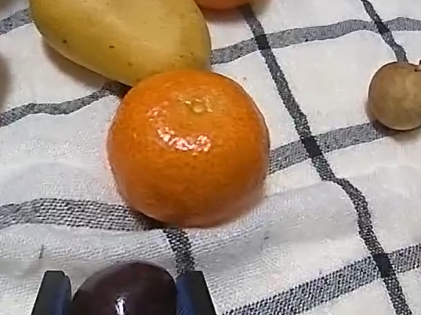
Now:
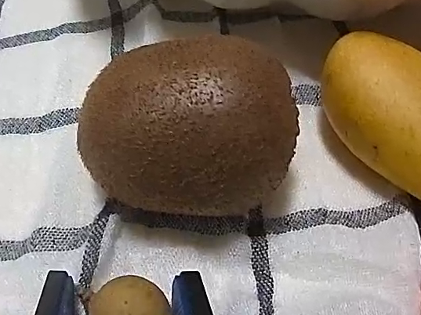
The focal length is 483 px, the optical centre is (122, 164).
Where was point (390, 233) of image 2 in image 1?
[88, 113]
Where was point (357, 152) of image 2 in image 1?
[62, 51]
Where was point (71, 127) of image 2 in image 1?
out of view
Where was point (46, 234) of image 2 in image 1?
out of view
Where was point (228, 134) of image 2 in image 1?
out of view
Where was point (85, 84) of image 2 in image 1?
out of view
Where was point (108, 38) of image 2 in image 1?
out of view
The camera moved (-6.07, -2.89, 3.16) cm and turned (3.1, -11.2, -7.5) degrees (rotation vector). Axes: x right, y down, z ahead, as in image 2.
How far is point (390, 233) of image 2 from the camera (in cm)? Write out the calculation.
Match in image 1: (88, 113)
Lens distortion: too large to triangulate
Depth: about 13.6 cm
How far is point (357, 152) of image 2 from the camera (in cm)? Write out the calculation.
Match in image 1: (62, 51)
Lens distortion: too large to triangulate
Depth: about 14.4 cm
